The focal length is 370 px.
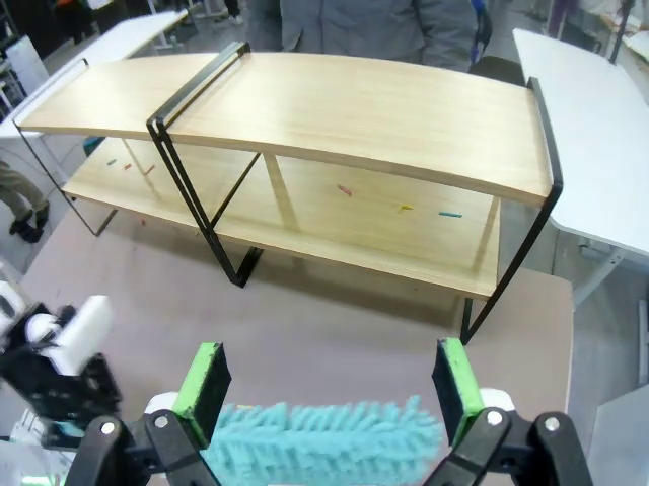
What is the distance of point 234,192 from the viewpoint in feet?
1.83

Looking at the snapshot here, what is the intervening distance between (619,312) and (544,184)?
1550 millimetres

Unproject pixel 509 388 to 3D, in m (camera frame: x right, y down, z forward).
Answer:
(0.289, 0.218, 0.497)

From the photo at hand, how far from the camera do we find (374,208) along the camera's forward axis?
51.4 cm

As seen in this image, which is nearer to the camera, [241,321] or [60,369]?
[60,369]

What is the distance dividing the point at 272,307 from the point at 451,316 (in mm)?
304

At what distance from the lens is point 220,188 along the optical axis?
56.7cm

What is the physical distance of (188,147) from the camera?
645mm

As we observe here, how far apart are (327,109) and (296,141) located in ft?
0.19

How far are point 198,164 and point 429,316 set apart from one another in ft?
1.56

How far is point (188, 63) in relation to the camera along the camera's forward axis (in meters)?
0.47

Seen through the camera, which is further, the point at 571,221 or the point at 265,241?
the point at 571,221

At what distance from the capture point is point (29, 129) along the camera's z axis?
465 millimetres

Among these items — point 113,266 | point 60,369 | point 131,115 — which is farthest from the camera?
point 113,266

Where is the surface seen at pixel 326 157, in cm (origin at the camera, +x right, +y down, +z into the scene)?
(0.1, -8.5, 32.9)

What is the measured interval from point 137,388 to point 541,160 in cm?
66.8

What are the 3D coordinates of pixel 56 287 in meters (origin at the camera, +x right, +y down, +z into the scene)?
(-0.619, 0.086, 0.681)

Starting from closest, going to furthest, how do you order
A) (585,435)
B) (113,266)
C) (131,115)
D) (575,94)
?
(131,115) → (113,266) → (575,94) → (585,435)

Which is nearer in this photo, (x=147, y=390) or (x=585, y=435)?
(x=147, y=390)

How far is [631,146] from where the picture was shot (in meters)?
0.76

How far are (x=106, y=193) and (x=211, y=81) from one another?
0.33 m

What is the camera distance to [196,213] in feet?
1.56

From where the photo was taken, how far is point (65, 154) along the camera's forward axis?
1.94m
